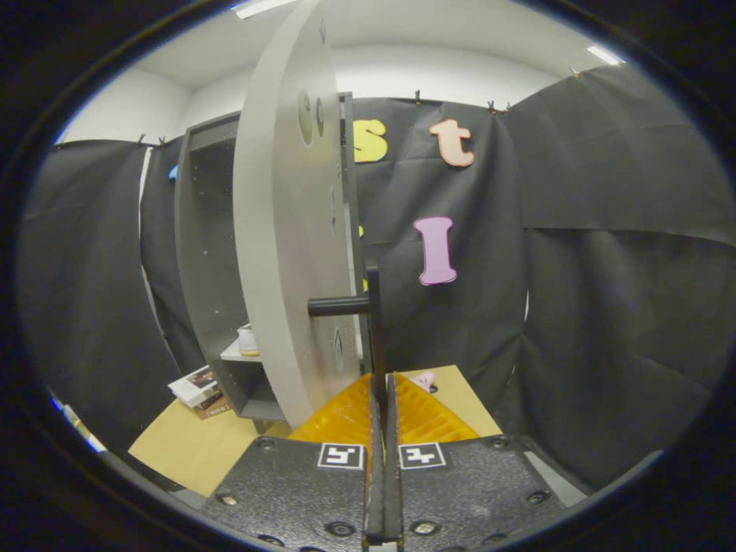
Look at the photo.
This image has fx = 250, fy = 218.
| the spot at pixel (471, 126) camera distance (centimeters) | 24.9 |
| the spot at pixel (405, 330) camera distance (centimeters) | 30.1 |
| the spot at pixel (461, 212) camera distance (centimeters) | 27.4 |
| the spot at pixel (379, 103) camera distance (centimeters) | 24.7 |
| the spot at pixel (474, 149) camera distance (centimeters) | 25.6 |
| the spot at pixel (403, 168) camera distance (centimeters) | 26.6 |
